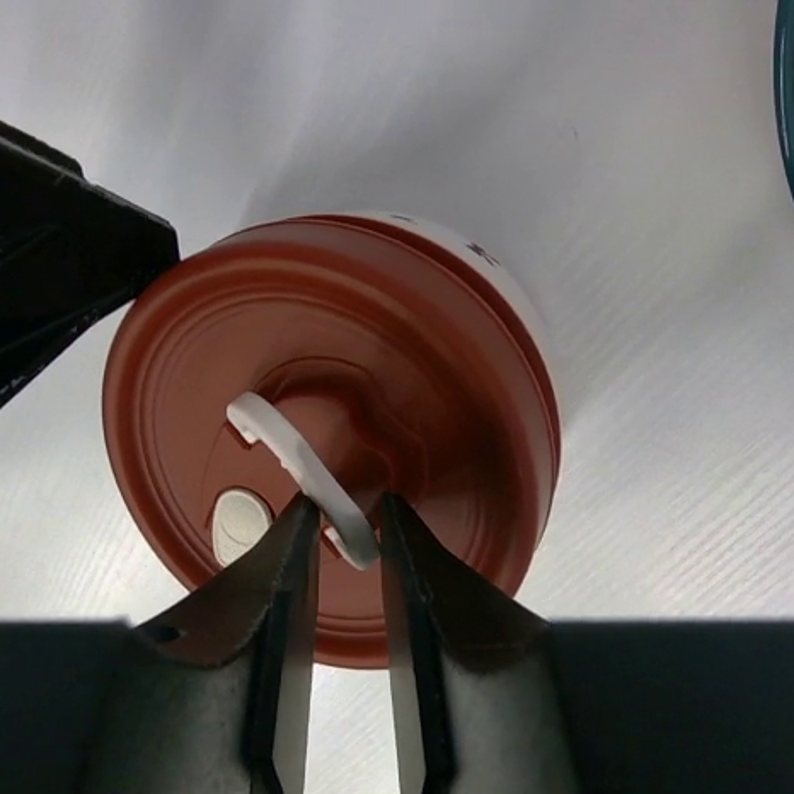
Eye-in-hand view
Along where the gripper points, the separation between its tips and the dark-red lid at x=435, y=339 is 0.014 meters.
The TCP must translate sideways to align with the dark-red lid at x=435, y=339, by 0.017 meters to the right.
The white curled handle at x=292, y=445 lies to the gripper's left.
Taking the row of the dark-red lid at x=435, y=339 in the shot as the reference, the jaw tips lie below it.
